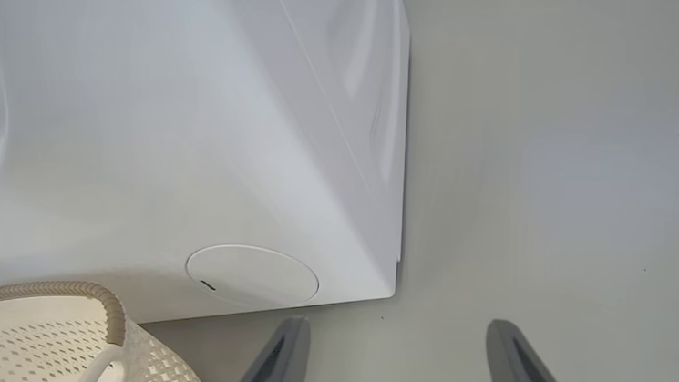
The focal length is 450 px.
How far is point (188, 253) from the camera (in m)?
0.338
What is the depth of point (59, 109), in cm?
22.4
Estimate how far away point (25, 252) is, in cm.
34.4
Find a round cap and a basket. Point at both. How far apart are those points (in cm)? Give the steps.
Round cap: pixel (252, 275), depth ≈ 36.5 cm
Basket: pixel (20, 291), depth ≈ 37.7 cm
Difference in the image plane ≈ 20.7 cm
Depth difference = 37.7 - 36.5 = 1.2 cm
Distance = √(difference in the image plane² + depth difference²) = √(20.7² + 1.2²) = 20.7 cm
